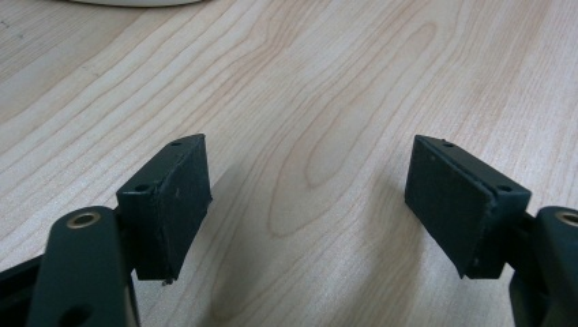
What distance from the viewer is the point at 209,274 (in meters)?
0.093

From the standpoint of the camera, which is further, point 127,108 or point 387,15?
point 387,15

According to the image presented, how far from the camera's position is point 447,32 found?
14.0 cm

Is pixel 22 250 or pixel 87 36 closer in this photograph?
pixel 22 250

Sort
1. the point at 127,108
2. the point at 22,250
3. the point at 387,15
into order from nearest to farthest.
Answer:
1. the point at 22,250
2. the point at 127,108
3. the point at 387,15

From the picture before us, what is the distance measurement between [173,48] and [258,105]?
51mm

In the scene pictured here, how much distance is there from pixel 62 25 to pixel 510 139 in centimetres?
20.4

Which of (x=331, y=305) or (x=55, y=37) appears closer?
(x=331, y=305)

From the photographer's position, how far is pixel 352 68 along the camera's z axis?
12.9 centimetres

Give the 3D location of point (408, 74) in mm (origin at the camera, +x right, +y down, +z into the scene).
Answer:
(53, -39, 128)

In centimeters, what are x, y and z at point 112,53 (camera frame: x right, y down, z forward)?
(-7.9, -4.9, 13.2)

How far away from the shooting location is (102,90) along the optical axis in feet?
0.403

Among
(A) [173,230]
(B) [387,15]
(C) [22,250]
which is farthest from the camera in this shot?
(B) [387,15]

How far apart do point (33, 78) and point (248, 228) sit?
0.377ft

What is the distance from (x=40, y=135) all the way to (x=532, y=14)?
0.229 m

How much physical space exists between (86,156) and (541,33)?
0.681ft

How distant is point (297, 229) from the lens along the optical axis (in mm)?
99

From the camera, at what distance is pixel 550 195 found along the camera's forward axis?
104 mm

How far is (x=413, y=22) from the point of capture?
142 mm

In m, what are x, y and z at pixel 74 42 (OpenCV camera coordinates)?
(-0.098, -0.055, 0.134)

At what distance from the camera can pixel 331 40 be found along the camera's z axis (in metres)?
0.137

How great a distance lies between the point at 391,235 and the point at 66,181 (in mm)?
116

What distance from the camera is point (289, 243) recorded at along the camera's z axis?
97 millimetres
